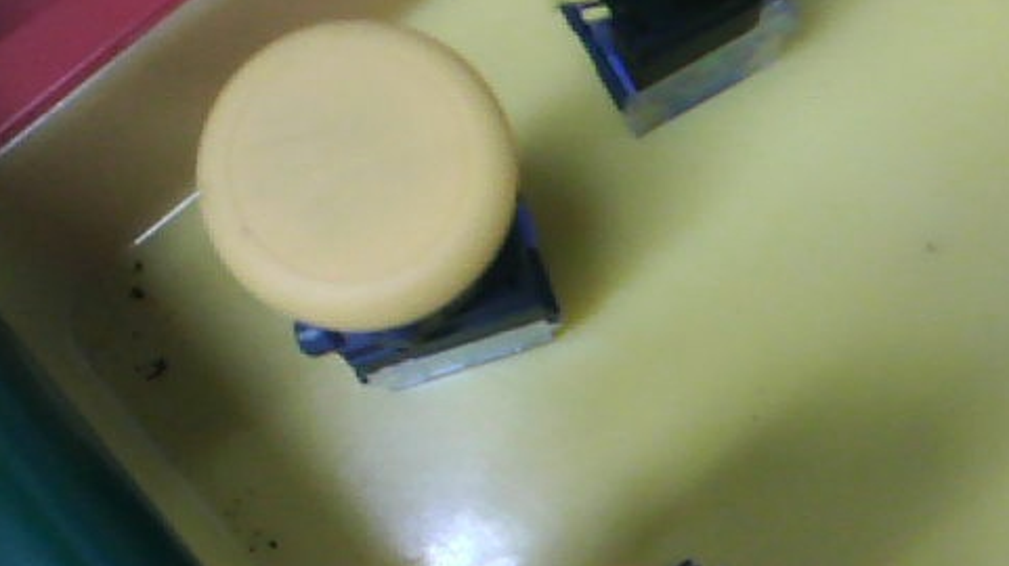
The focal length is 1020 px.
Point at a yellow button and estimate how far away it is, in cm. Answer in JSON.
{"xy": [355, 147], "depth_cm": 12.4}
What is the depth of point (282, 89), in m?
0.125
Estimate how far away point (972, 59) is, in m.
0.205
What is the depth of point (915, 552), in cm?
19.3
